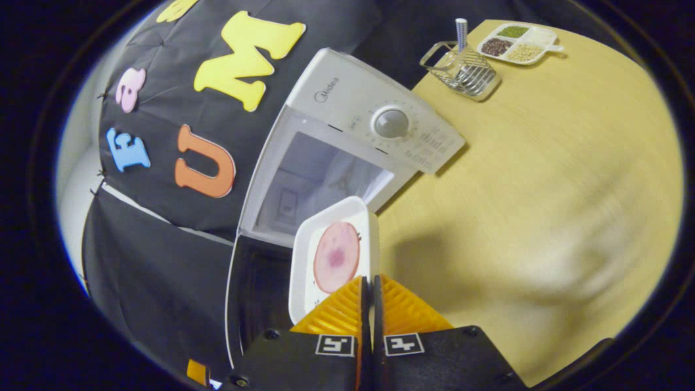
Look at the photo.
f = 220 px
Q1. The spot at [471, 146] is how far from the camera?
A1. 27.7 centimeters

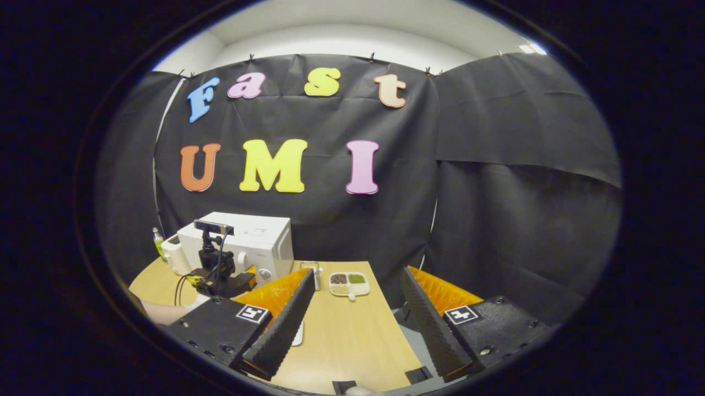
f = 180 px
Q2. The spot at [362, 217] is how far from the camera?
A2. 94.2 centimeters

